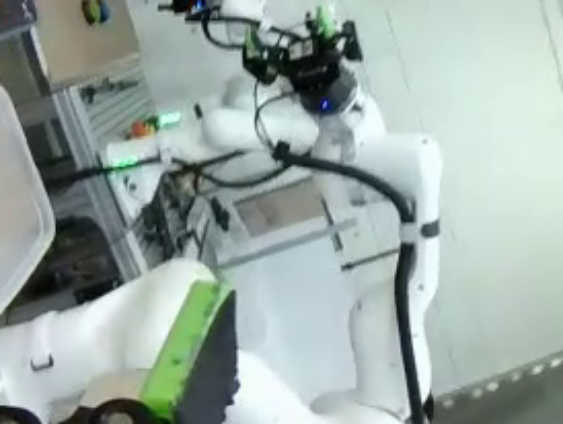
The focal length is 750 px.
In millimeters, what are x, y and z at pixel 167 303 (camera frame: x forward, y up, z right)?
(953, -119, -148)

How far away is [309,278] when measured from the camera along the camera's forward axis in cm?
213.0

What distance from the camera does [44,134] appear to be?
1.97 m

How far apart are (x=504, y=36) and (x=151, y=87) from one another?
1.46m

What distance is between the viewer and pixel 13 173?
0.94 metres

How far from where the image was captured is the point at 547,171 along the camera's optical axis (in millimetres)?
2994

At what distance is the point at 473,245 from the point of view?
3094 mm

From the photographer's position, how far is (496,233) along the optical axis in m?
3.08

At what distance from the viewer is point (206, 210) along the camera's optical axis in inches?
94.63

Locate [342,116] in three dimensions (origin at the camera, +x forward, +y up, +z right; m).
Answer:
(0.966, 0.124, 0.078)

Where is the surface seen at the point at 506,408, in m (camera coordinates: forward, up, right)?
(3.145, -0.895, 0.972)

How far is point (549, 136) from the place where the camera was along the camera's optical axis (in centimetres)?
295.6

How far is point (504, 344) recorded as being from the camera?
10.562 ft
